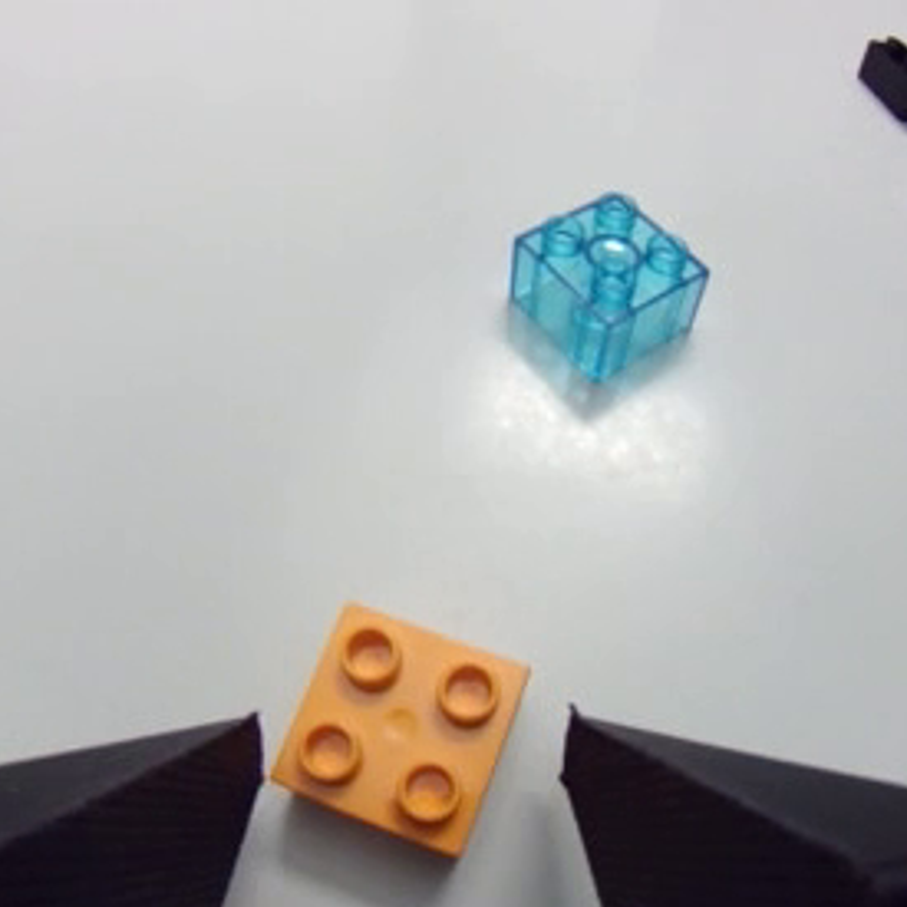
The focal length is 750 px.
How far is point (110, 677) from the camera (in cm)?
13.6
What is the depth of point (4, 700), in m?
0.14
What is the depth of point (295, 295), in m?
0.17
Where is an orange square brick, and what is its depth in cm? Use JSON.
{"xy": [400, 727], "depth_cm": 10.9}
